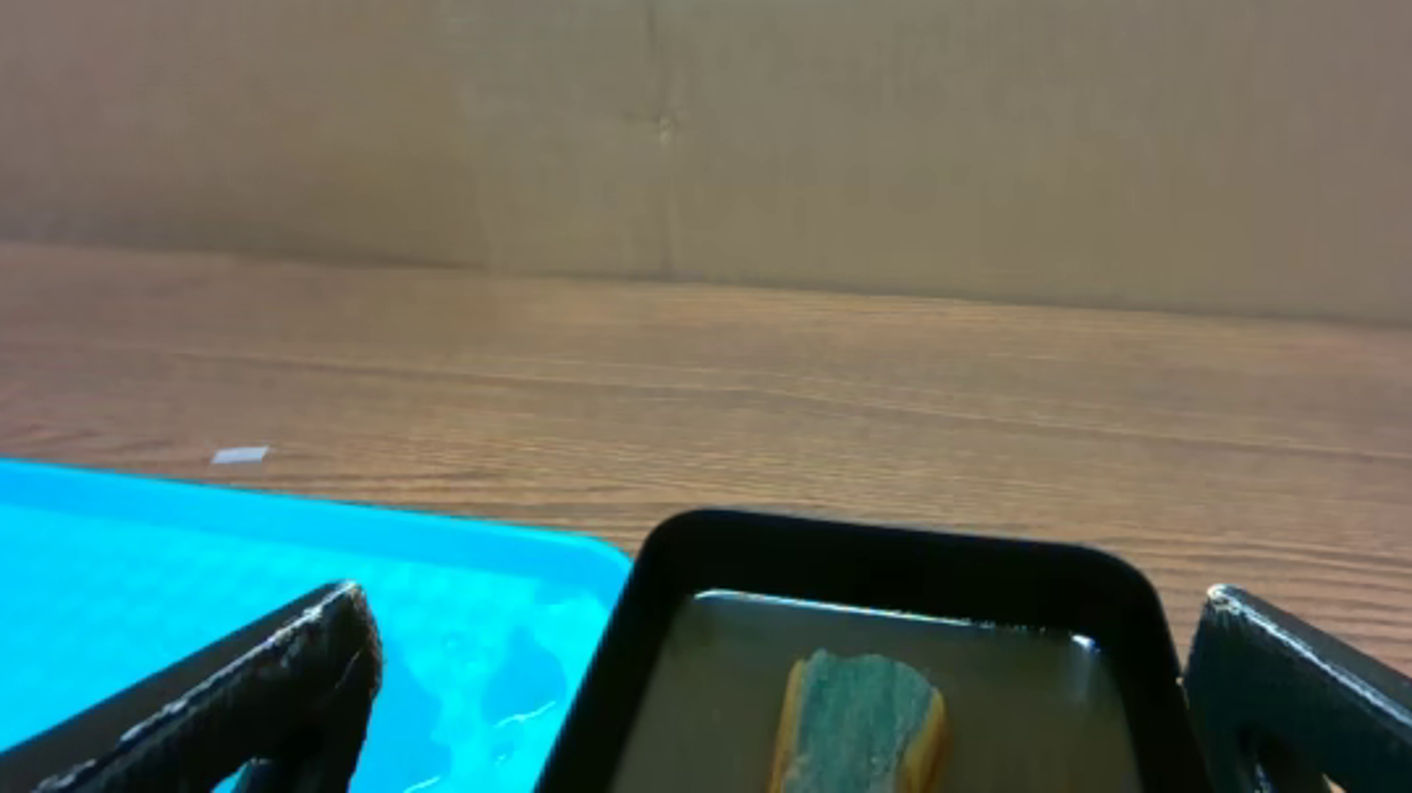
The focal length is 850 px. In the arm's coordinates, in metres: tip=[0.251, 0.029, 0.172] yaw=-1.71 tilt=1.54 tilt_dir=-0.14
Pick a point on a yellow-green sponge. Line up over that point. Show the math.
Yellow-green sponge: at (865, 731)
Where the gripper would land: below the picture
Offset right in the picture ≈ 0.028 m
Offset up in the picture ≈ 0.113 m
Picture right, in the arm's axes = (cos(yaw), sin(yaw)) = (cos(-1.71), sin(-1.71)) = (-0.139, -0.990)
Picture up, in the arm's axes = (-sin(yaw), cos(yaw)) = (0.990, -0.139)
Move = offset right × picture right + offset up × picture up = 0.028 × (-0.139, -0.990) + 0.113 × (0.990, -0.139) = (0.108, -0.043) m
Target = tip + move = (0.251, 0.029) + (0.108, -0.043) = (0.359, -0.014) m
Distance to move = √(0.108² + (-0.043)²) = 0.116 m
Lined up before moving (within 0.02 m)? 0.116 ≥ 0.02, so no
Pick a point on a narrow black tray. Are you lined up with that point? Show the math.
Narrow black tray: at (865, 553)
Where the gripper would land: below the picture
Offset right in the picture ≈ 0.033 m
Offset up in the picture ≈ 0.188 m
Picture right, in the arm's axes = (cos(yaw), sin(yaw)) = (cos(-1.71), sin(-1.71)) = (-0.139, -0.990)
Picture up, in the arm's axes = (-sin(yaw), cos(yaw)) = (0.990, -0.139)
Move = offset right × picture right + offset up × picture up = 0.033 × (-0.139, -0.990) + 0.188 × (0.990, -0.139) = (0.182, -0.059) m
Target = tip + move = (0.251, 0.029) + (0.182, -0.059) = (0.433, -0.030) m
Distance to move = √(0.182² + (-0.059)²) = 0.191 m
Lined up (within 0.02 m)? 0.191 ≥ 0.02, so no
